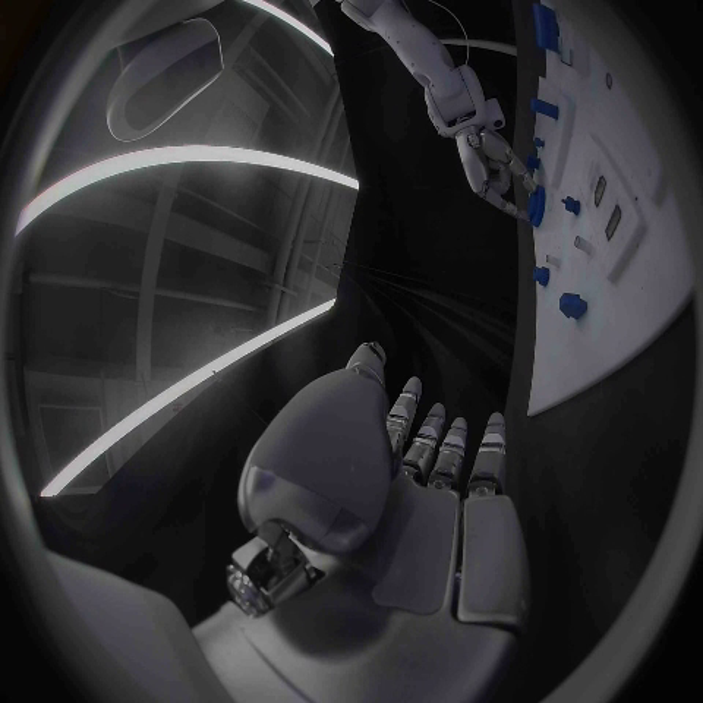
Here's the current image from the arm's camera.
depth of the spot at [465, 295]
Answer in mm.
1018
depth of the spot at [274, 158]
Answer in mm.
1168
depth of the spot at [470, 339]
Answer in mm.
877
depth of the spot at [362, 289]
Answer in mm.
1313
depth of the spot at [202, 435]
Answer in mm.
602
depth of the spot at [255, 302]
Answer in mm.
2291
